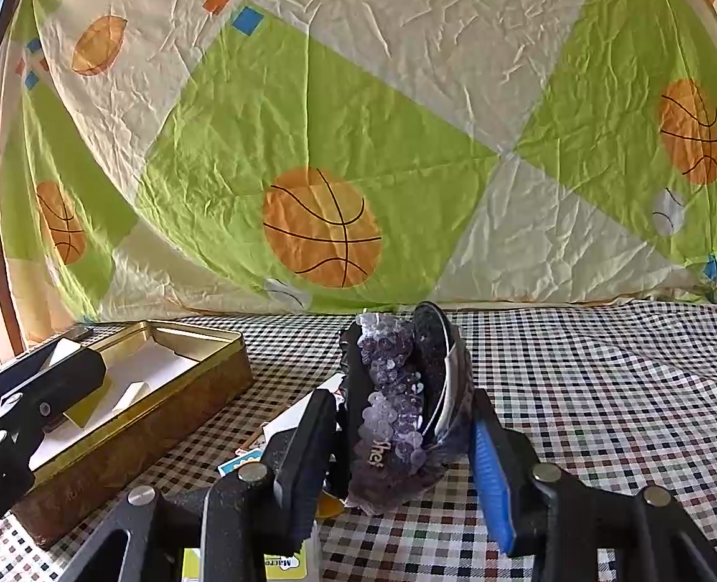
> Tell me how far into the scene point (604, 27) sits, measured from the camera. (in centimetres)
34.4
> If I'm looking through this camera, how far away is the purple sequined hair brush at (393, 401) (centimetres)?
10.9
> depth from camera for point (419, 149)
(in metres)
0.438
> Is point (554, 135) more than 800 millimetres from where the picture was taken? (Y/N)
N.
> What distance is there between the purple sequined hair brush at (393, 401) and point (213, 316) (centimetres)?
53.4
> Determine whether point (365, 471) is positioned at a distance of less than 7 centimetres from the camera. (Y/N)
N.
